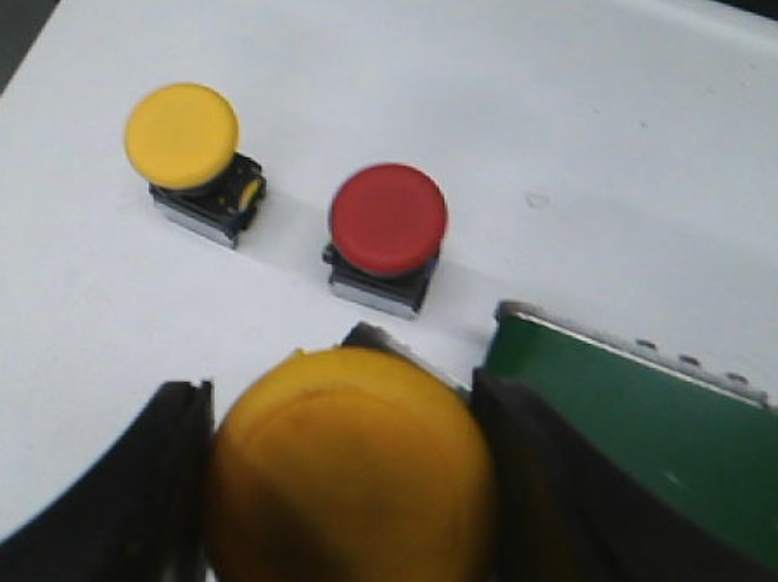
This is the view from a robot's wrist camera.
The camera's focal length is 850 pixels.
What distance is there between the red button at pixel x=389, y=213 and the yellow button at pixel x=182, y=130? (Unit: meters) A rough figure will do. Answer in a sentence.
The segment joining the red button at pixel x=389, y=213 and the yellow button at pixel x=182, y=130 has a length of 0.07m.
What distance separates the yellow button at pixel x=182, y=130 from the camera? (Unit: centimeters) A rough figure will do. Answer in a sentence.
The range from the camera to the yellow button at pixel x=182, y=130 is 28cm.
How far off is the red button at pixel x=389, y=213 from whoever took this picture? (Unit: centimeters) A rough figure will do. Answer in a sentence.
The red button at pixel x=389, y=213 has a depth from the camera of 27cm.
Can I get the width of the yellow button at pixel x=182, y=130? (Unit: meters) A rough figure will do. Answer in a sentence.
To grasp the yellow button at pixel x=182, y=130, the gripper must open about 0.04m.
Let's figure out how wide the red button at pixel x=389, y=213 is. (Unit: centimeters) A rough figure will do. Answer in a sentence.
To grasp the red button at pixel x=389, y=213, the gripper must open about 4cm.
